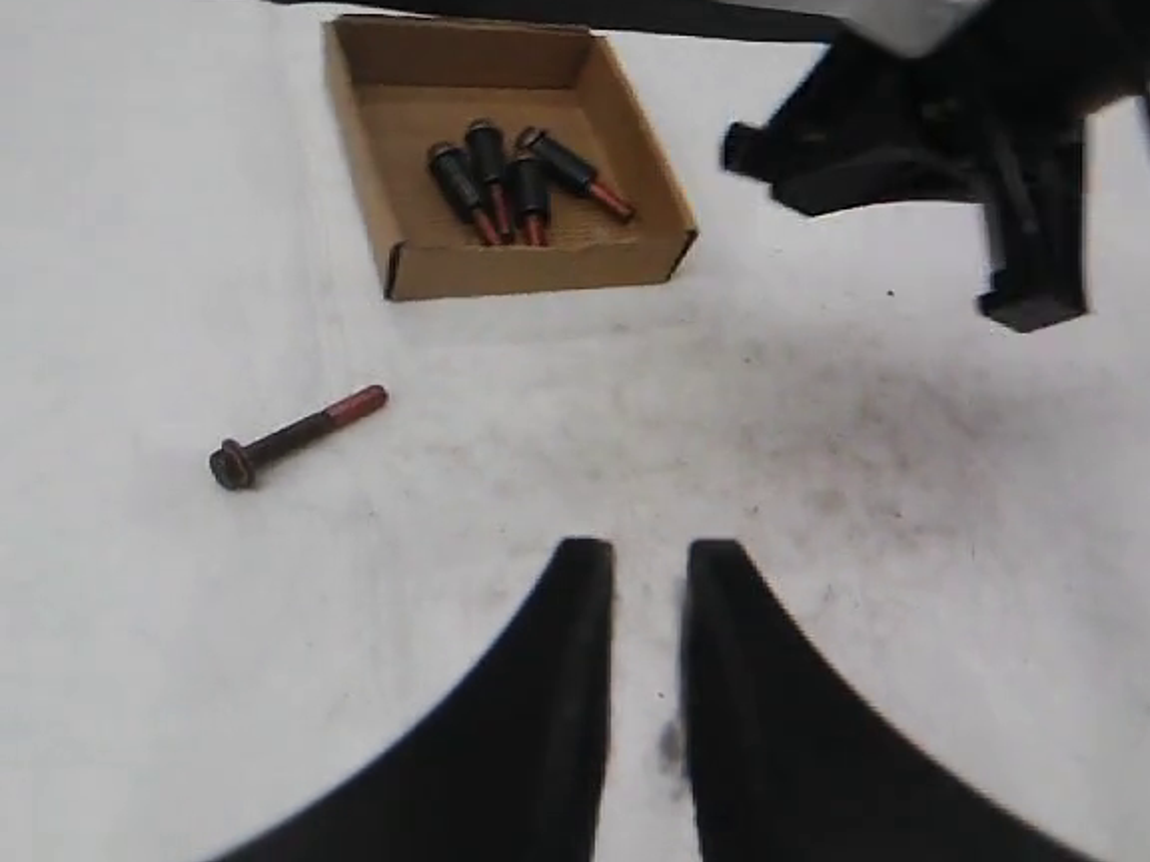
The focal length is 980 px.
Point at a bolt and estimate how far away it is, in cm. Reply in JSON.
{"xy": [236, 463], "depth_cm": 36.9}
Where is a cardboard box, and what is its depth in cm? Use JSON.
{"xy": [410, 80], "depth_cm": 52.9}
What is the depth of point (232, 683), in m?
0.34
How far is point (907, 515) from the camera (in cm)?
47.3
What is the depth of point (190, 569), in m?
0.35
